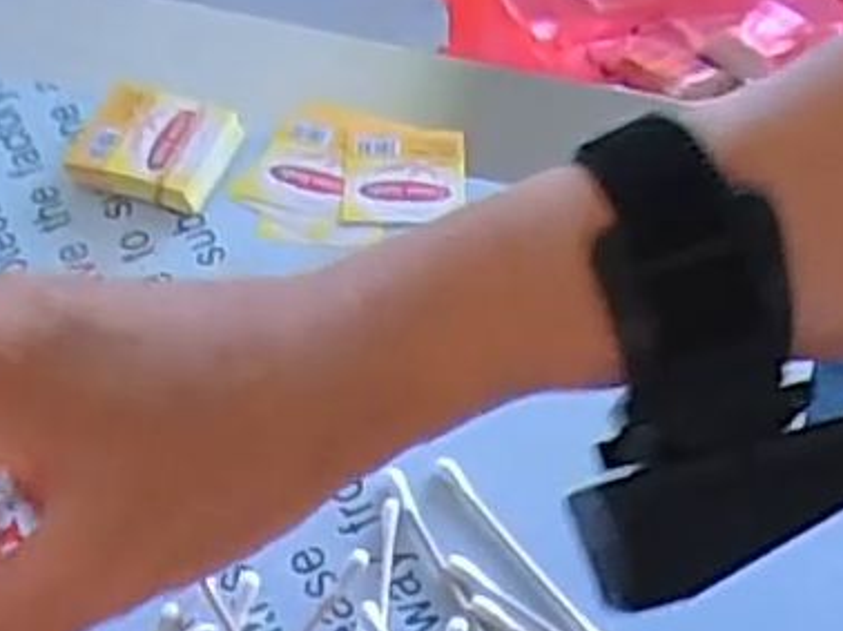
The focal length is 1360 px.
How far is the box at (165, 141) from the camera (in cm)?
44.6
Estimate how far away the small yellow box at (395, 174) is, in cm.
44.4
